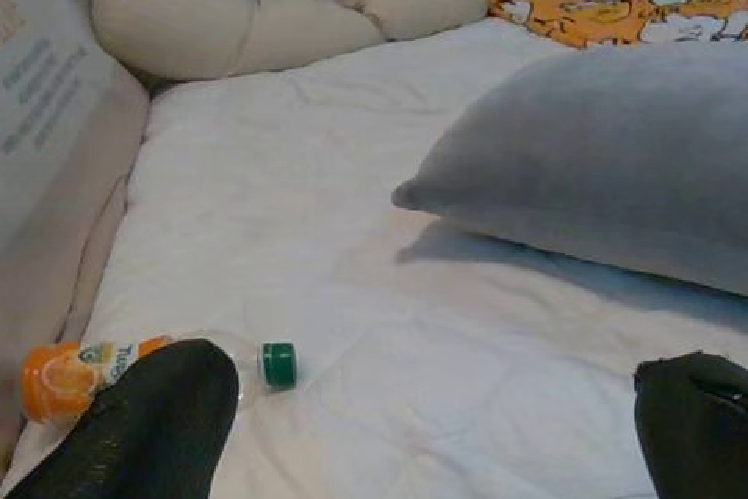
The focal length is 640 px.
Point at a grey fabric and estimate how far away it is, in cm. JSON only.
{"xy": [714, 165], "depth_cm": 39.4}
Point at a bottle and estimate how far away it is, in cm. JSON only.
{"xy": [63, 376], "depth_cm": 41.5}
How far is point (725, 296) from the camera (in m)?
0.463
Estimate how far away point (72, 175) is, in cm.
70.6
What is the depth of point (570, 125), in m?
0.450
